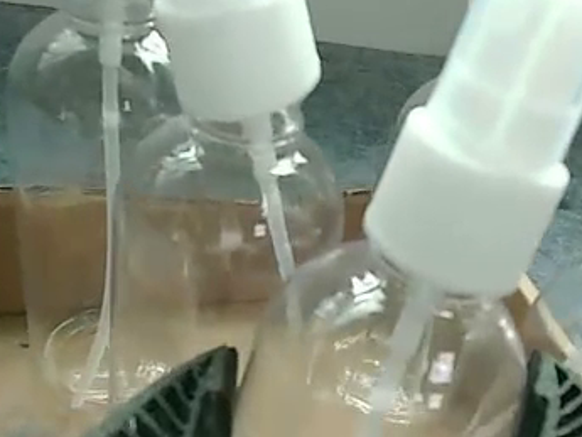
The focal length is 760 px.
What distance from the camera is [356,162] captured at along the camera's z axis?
31.7 centimetres

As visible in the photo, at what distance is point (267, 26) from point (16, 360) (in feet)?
0.453

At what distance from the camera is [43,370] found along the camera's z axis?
201 mm

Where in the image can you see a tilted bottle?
(350,395)

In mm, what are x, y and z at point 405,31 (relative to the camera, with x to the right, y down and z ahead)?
(62, -101, 408)

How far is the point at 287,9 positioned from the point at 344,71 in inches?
11.20

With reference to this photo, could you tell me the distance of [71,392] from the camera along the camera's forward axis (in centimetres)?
19.7

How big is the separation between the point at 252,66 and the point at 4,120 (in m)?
0.213

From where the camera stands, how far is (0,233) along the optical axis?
19.6 cm

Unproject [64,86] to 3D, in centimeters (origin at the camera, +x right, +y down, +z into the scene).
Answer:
(-4.2, -2.5, 14.5)

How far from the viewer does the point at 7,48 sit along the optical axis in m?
0.331

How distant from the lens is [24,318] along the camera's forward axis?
0.699 feet

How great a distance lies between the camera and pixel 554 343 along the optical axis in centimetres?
13.4

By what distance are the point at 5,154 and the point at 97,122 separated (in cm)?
14.3

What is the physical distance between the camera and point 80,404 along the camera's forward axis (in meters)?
0.195
